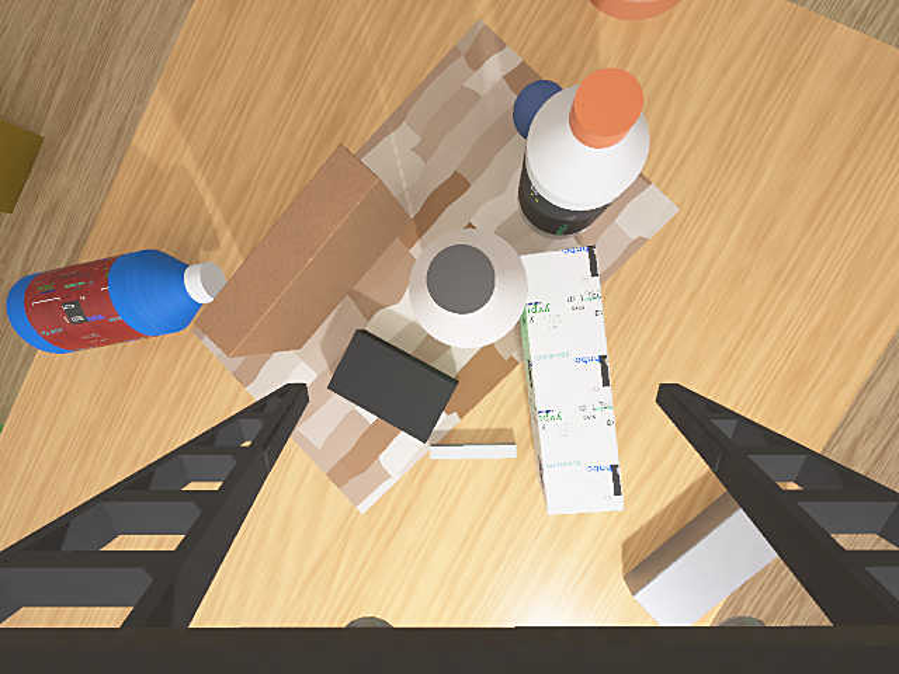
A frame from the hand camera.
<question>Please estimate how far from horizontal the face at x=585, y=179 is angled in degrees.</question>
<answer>54</answer>
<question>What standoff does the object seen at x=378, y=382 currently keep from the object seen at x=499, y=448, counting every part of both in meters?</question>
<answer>0.006</answer>
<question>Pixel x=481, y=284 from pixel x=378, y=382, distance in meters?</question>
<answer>0.167</answer>
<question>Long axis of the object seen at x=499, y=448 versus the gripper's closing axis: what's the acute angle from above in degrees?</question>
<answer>3</answer>
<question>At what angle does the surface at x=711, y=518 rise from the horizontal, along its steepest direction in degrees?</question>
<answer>89</answer>
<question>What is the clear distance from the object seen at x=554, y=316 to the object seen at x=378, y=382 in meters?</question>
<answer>0.053</answer>
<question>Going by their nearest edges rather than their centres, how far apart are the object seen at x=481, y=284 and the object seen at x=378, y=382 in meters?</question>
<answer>0.031</answer>
